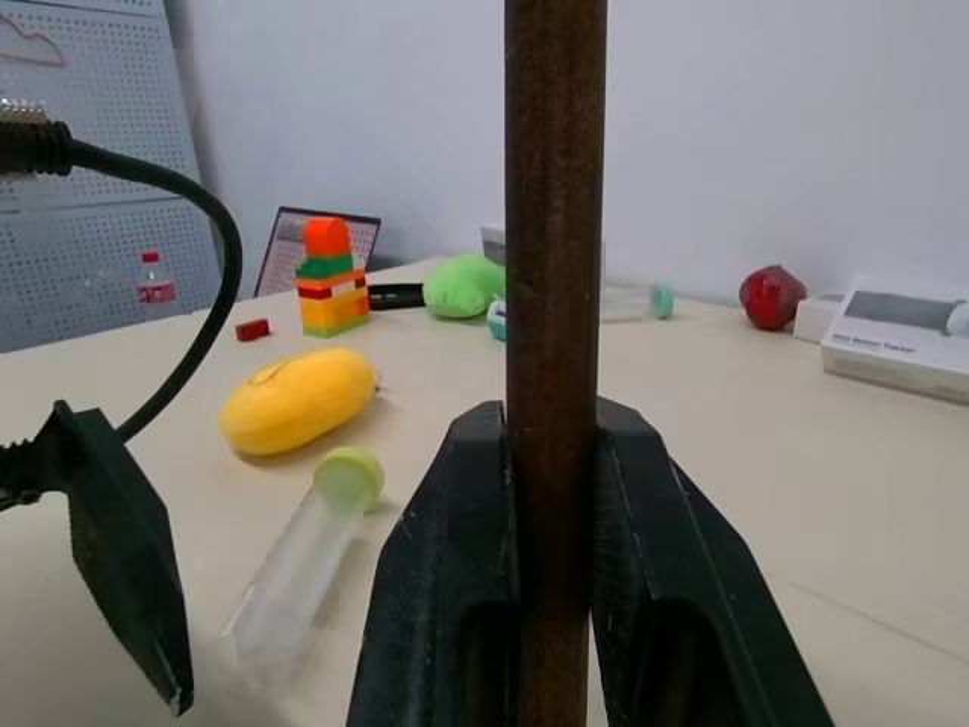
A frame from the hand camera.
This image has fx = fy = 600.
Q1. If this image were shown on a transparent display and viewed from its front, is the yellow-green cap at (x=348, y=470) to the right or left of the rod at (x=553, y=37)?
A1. left

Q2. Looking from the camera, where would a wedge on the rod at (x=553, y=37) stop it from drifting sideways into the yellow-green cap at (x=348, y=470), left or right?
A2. left

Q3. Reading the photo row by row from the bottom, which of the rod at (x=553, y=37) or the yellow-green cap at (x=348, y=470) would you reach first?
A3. the yellow-green cap

